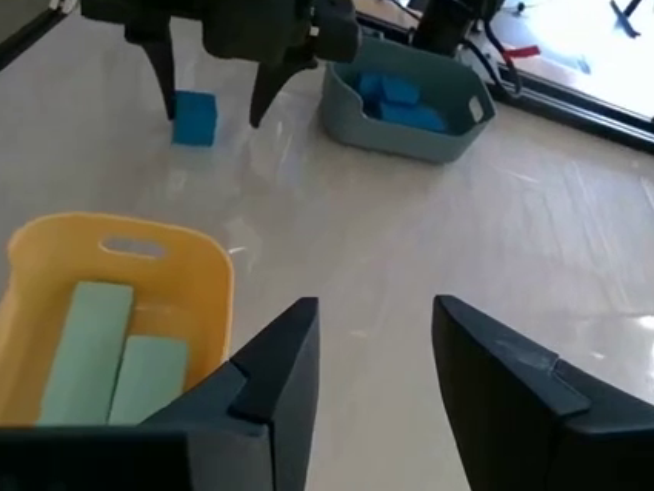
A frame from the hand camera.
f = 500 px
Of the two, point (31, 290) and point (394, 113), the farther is point (394, 113).
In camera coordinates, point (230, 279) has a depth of 25.0 centimetres.
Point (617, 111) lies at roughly 63.2 centimetres from the camera.
